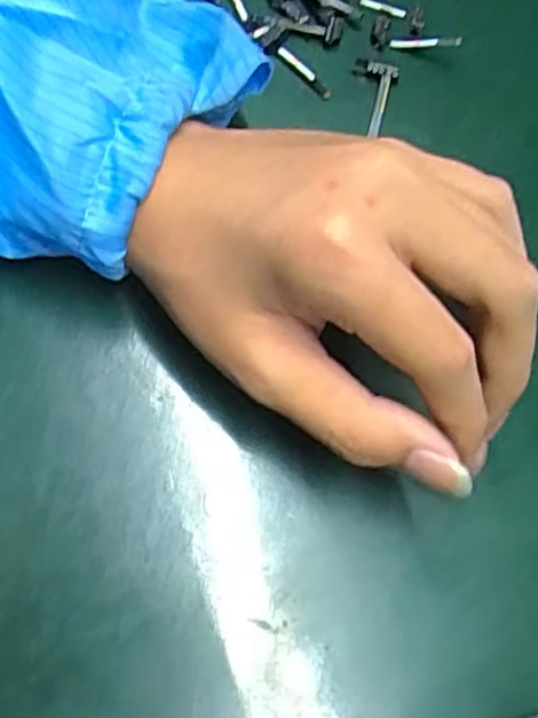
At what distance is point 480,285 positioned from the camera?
8.17 inches

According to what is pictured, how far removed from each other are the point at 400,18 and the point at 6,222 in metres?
0.18

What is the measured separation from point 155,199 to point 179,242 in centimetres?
1.8

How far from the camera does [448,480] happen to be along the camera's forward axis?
0.687 feet

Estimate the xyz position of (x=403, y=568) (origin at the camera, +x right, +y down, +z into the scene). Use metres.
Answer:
(0.042, 0.065, 0.246)

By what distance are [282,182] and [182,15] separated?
10.0 centimetres

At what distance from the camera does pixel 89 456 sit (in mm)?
248

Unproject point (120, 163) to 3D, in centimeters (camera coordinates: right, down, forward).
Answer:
(-4.3, -5.6, 22.2)

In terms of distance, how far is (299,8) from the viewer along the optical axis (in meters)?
0.31

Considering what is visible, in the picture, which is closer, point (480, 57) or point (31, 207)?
point (31, 207)

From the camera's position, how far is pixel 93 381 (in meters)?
0.26

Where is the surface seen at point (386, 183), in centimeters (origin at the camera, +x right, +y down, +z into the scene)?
(3.0, -4.4, 19.9)

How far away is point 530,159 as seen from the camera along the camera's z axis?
31.1 centimetres

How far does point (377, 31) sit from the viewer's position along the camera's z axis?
12.36 inches

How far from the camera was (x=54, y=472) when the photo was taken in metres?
0.24

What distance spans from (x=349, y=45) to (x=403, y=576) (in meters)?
0.20

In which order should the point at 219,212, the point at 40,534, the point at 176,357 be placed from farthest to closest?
the point at 176,357
the point at 40,534
the point at 219,212

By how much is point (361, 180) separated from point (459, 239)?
30 mm

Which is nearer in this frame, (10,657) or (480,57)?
(10,657)

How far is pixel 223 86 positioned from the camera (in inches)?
9.77

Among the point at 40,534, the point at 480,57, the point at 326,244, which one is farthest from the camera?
the point at 480,57

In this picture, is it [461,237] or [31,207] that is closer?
[461,237]

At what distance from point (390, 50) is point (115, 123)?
5.50 inches
